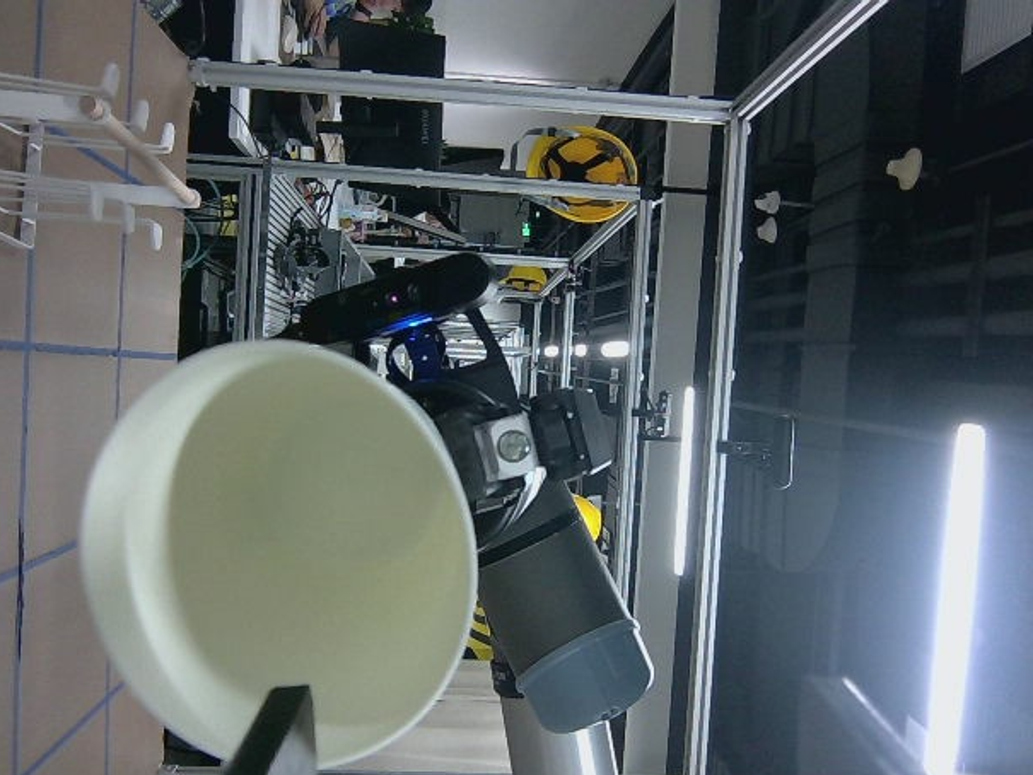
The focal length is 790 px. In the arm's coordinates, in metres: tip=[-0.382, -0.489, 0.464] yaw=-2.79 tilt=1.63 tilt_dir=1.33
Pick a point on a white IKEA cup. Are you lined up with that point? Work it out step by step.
White IKEA cup: pixel (279, 536)
Going straight down, the gripper lands at: (154, 679)
Gap right in the picture ~ -0.008 m, after correcting for the viewing angle (in raw pixels, the point is right of the landing spot)
Gap up in the picture ~ -0.045 m, after correcting for the viewing angle (in raw pixels, the point is above the landing spot)
Picture right, in the arm's axes = (cos(yaw), sin(yaw)) = (cos(-2.79), sin(-2.79)) = (-0.939, -0.344)
Picture up, in the arm's axes = (-sin(yaw), cos(yaw)) = (0.344, -0.939)
Move = gap right * picture right + gap up * picture up = -0.008 * (-0.939, -0.344) + (-0.045) * (0.344, -0.939) = (-0.008, 0.045) m
Target = tip + move = (-0.382, -0.489) + (-0.008, 0.045) = (-0.390, -0.444) m
Distance to move = sqrt((-0.008)**2 + 0.045**2) = 0.046 m
Lined up (within 0.02 m)? 0.046 >= 0.02, so no
